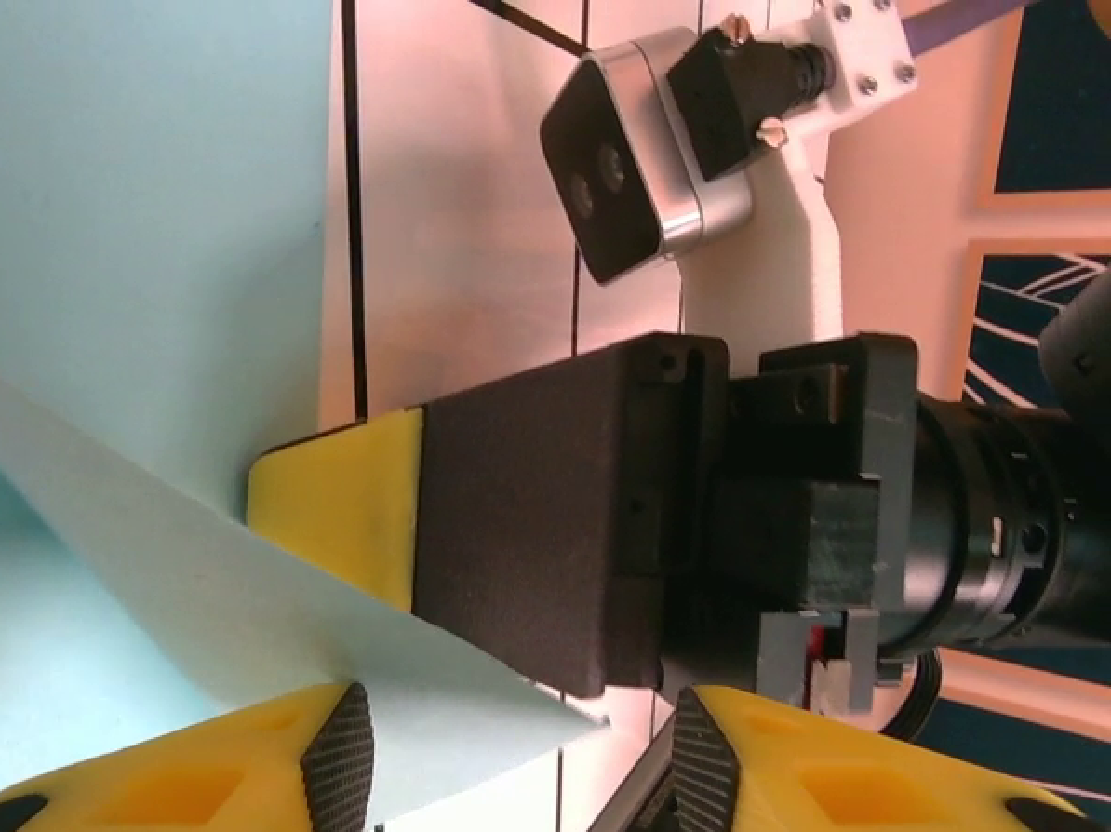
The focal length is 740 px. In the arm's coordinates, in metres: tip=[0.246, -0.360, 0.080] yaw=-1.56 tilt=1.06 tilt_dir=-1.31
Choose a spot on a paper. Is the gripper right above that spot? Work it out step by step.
Paper: at (125, 157)
Spot straight below the gripper: (432, 687)
Gap right in the picture ≈ 0.000 m
Gap up in the picture ≈ 0.073 m
Picture right, in the arm's axes = (cos(yaw), sin(yaw)) = (cos(-1.56), sin(-1.56)) = (0.011, -1.000)
Picture up, in the arm's axes = (-sin(yaw), cos(yaw)) = (1.000, 0.011)
Move = gap right * picture right + gap up * picture up = 0.000 * (0.011, -1.000) + 0.073 * (1.000, 0.011) = (0.073, 0.001) m
Goal = tip + move = (0.246, -0.360) + (0.073, 0.001) = (0.319, -0.359) m
Distance to move = sqrt(0.073^2 + 0.001^2) = 0.073 m
Lined up (within 0.02 m)? 0.073 >= 0.02, so no
